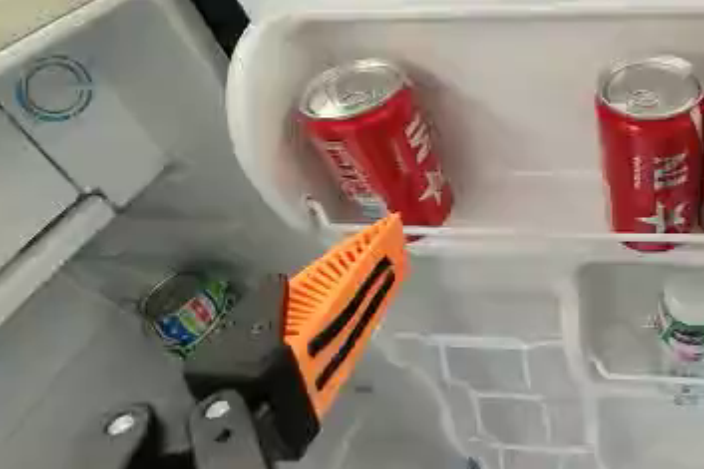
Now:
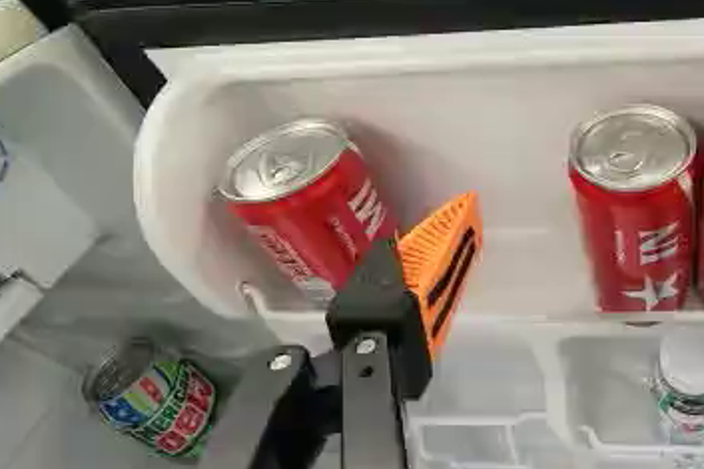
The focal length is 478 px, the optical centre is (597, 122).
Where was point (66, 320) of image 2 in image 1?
[116, 253]
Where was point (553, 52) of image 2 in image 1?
[586, 4]
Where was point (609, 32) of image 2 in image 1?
out of view
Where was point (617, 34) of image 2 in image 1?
out of view
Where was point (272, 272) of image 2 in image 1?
[334, 189]
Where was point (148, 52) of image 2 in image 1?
out of view
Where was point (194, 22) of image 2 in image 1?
out of view
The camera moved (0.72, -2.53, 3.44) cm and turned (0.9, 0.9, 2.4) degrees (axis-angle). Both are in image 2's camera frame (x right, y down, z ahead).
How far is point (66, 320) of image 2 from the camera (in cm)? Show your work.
Same point in image 1: (116, 253)
Lens distortion: too large to triangulate
Estimated depth ≈ 40.0 cm
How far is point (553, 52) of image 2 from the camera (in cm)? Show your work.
Same point in image 1: (586, 4)
Lens distortion: small
With the camera's turn undone = (586, 4) rotated by (-0.9, -0.9, -2.4) degrees = (574, 13)
Shift in y = 13 - 52 = -39 px
Pixels from centre = 13 - 122 = -109 px
Depth = (focal length × move down - pixels from centre × move ahead) / shift = (478 × (-2.53) - (-109) × 3.44) / (-39) = (-1209.34 - (-374.96)) / (-39) = -834.38 / (-39) = 21.4 cm
